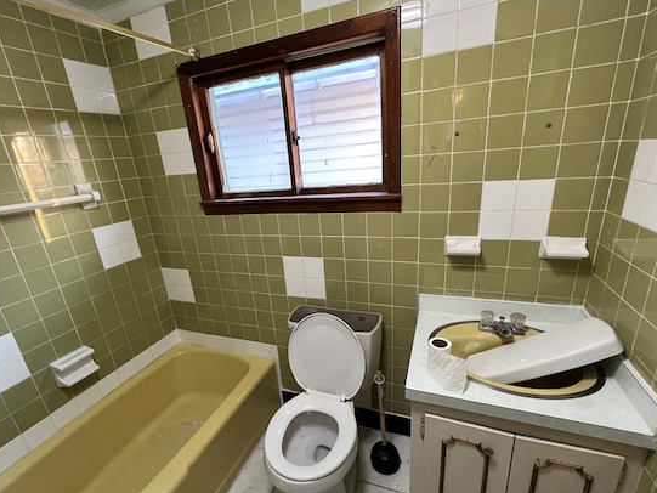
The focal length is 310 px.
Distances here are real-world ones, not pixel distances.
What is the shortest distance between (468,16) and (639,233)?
889 mm

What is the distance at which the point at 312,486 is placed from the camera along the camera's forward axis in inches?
42.2

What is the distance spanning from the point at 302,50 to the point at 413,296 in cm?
119

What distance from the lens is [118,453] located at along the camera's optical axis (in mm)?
1568

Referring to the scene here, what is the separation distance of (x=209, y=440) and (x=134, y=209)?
1.33 m

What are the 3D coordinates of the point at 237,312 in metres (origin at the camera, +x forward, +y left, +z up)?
(1.85, 0.57, -0.41)

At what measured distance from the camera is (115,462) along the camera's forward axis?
153 centimetres

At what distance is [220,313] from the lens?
74.6 inches

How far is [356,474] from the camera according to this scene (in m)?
1.48

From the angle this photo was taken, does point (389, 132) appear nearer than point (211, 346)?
Yes

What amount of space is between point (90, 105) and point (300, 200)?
1207 millimetres

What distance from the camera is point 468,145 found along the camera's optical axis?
1.22 metres

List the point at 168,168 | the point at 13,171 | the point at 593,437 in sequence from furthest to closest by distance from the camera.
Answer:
the point at 168,168, the point at 13,171, the point at 593,437

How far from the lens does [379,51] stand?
1.31m

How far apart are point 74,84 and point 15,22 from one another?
0.88 feet

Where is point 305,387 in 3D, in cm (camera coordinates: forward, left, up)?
(151, 12, -72)

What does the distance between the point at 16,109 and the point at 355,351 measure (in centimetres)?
182

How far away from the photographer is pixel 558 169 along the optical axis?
3.81 feet

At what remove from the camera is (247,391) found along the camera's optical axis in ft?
5.23

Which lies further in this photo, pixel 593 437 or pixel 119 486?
pixel 119 486

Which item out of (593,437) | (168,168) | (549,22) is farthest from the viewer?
(168,168)

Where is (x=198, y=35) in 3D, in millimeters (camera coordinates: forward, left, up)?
(1461, 610, 975)

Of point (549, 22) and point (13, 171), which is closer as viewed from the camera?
point (549, 22)
